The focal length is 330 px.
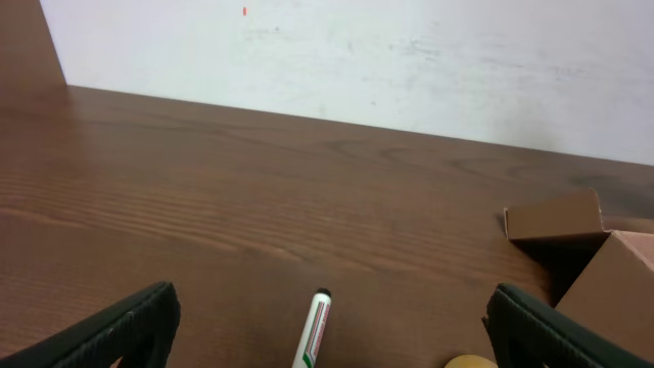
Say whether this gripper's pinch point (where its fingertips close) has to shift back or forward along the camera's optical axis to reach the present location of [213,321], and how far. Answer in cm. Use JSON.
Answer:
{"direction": "forward", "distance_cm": 16.8}

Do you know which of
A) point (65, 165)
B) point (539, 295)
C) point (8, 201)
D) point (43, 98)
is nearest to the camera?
point (539, 295)

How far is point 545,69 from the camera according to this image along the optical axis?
52.9cm

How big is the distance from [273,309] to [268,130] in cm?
34.8

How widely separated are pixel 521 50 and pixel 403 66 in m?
0.18

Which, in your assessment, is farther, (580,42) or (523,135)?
(523,135)

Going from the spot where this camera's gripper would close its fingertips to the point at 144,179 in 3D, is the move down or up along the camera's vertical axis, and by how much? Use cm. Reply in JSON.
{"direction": "up", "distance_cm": 4.0}

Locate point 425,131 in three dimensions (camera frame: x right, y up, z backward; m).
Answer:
(0.177, 0.098, -0.611)

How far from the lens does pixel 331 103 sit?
1.978 ft

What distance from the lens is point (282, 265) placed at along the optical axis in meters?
0.32

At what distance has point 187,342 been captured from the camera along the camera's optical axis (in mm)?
247

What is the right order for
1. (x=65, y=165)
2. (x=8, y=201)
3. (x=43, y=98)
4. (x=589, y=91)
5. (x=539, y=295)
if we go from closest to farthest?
(x=539, y=295) → (x=8, y=201) → (x=65, y=165) → (x=589, y=91) → (x=43, y=98)

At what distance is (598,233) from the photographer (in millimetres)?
261

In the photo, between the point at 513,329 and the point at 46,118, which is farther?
the point at 46,118

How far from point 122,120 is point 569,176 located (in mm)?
737

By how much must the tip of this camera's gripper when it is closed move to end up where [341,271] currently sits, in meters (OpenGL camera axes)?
(0.013, -0.050, -0.225)

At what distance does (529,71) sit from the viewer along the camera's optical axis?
533 millimetres

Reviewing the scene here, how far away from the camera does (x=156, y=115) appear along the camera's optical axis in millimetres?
569

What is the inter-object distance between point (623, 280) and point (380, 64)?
0.44m

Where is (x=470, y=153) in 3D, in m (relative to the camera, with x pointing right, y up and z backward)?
(0.242, 0.053, -0.567)

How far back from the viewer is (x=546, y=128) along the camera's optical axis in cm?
58.1

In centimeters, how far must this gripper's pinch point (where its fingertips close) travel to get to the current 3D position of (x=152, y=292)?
4.6

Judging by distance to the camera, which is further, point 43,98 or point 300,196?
point 43,98

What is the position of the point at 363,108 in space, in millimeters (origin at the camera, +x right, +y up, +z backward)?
(62, 137, -602)

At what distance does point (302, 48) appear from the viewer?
556 mm

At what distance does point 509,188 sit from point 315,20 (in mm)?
395

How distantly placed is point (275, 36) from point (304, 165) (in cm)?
23.7
